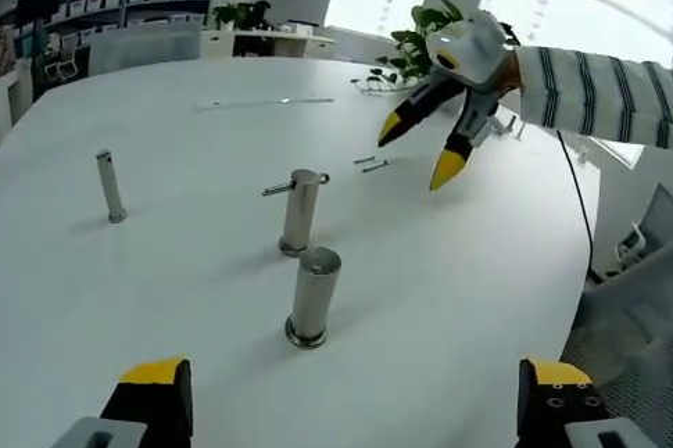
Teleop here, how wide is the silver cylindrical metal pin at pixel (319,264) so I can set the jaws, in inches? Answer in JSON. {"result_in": 0.7}
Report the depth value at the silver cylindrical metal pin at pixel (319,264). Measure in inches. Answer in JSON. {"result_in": 5.3}
